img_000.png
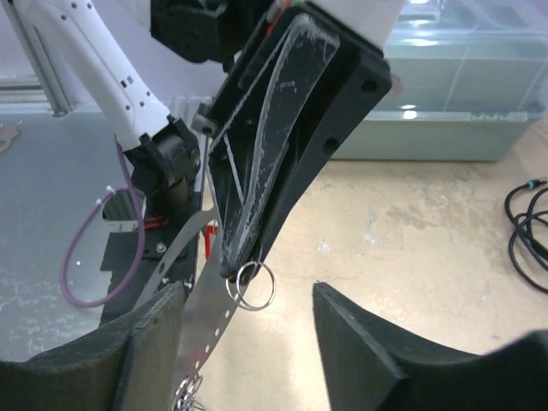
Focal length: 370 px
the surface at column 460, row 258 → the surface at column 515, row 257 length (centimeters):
7.2
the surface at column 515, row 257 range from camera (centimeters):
52.5
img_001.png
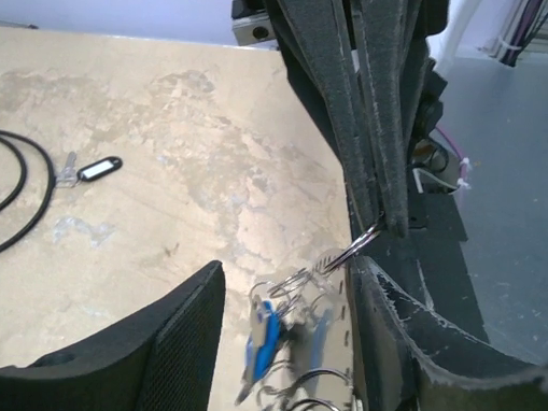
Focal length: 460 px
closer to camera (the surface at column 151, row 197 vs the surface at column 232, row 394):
surface at column 232, row 394
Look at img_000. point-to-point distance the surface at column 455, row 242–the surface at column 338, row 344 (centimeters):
51.2
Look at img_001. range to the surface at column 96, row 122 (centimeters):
56.2
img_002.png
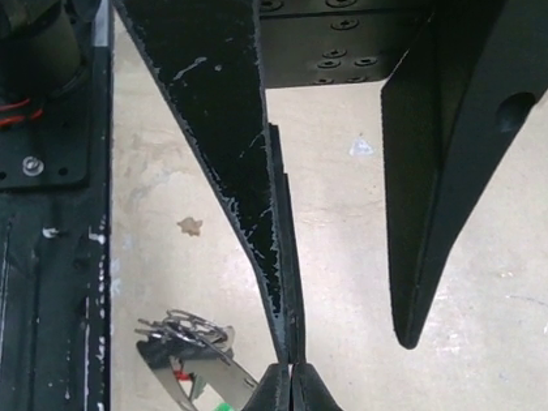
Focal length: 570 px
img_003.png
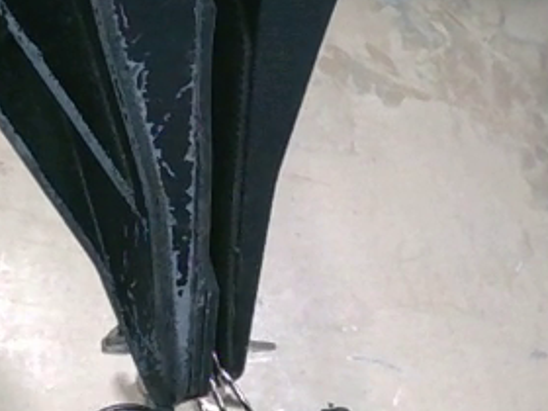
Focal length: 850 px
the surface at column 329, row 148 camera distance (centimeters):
49.1
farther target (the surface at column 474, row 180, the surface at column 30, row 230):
surface at column 474, row 180
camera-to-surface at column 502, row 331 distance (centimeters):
46.5
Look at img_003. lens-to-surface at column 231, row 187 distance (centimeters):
13.3
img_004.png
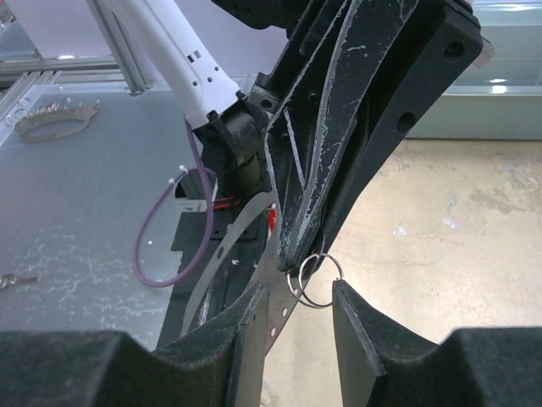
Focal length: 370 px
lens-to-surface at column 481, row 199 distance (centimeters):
49.6
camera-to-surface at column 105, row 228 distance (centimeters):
55.2
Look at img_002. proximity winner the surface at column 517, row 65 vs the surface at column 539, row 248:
surface at column 517, row 65
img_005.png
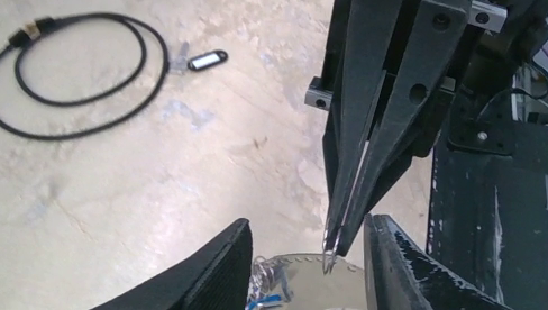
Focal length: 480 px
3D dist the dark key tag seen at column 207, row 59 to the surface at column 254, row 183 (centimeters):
17.5
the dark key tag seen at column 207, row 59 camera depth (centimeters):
56.8
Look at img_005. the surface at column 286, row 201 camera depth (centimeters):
46.3
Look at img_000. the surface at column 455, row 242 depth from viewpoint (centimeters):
54.7
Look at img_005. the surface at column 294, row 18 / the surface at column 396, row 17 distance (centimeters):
42.8
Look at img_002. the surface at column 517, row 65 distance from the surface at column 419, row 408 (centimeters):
27.4
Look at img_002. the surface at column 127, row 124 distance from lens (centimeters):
42.7
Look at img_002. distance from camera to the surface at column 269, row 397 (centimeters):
10.6
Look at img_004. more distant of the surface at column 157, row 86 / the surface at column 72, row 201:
surface at column 157, row 86
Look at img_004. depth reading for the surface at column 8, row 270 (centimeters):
52.9
